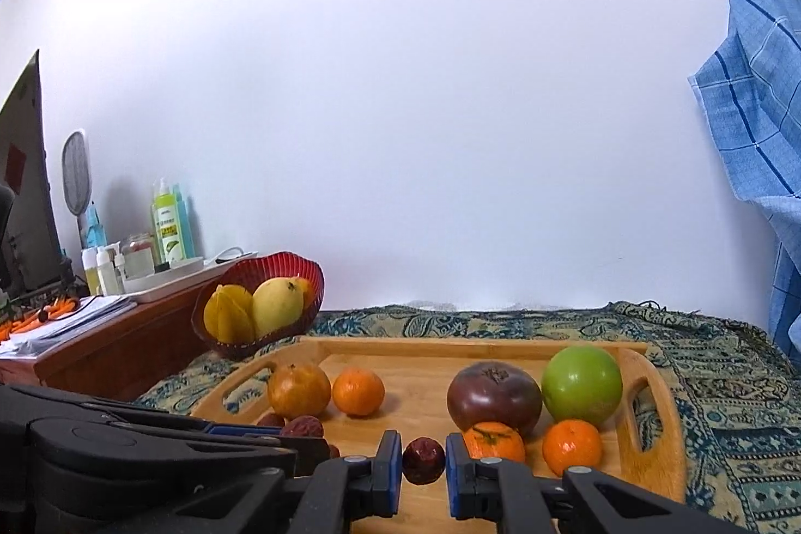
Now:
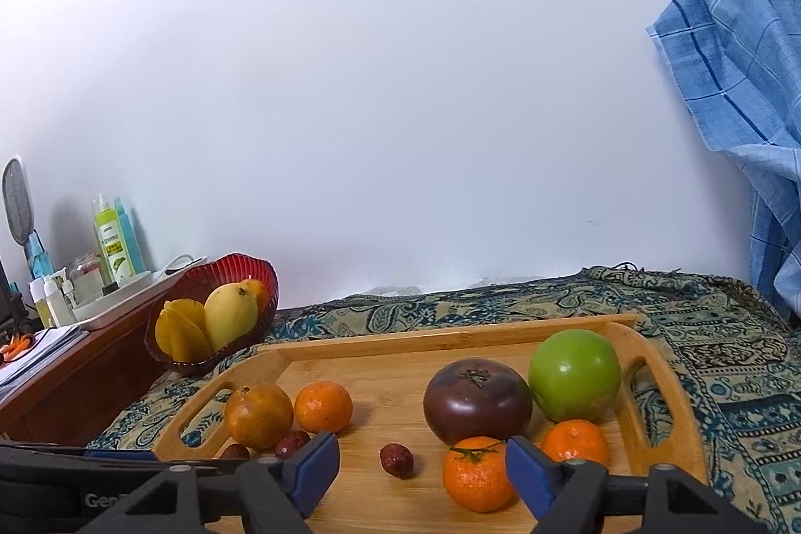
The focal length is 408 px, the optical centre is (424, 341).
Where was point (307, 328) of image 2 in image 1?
[347, 327]
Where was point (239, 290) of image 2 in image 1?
[288, 284]
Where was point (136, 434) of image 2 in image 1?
[174, 401]
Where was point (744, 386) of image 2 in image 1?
[740, 417]
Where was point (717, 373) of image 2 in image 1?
[716, 403]
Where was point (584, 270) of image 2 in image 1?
[610, 304]
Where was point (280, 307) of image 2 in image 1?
[322, 307]
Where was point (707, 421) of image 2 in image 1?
[698, 441]
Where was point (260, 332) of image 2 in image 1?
[302, 326]
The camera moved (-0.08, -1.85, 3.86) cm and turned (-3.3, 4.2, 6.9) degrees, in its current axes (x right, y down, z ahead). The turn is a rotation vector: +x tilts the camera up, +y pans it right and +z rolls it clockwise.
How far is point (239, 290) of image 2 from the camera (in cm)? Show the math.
Same point in image 1: (288, 284)
Lens distortion: too large to triangulate
Depth by eye ≈ 46.5 cm
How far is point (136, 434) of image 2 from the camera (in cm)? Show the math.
Same point in image 1: (174, 401)
Lens distortion: too large to triangulate
Depth by eye ≈ 35.5 cm
